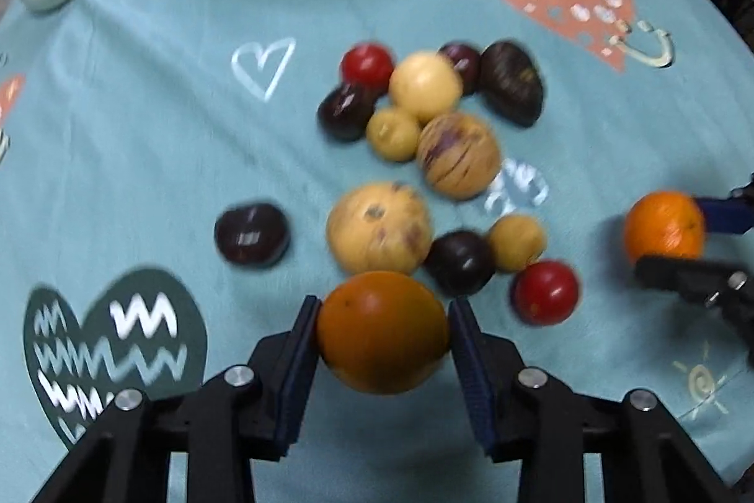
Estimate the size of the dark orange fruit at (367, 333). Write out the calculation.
Real span: about 3.8 cm
Endpoints: (316, 333), (449, 333)
Span in pixels = 449 - 316 = 133 px
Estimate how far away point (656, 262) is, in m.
0.128
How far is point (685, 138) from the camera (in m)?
0.212
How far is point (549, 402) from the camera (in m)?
0.067
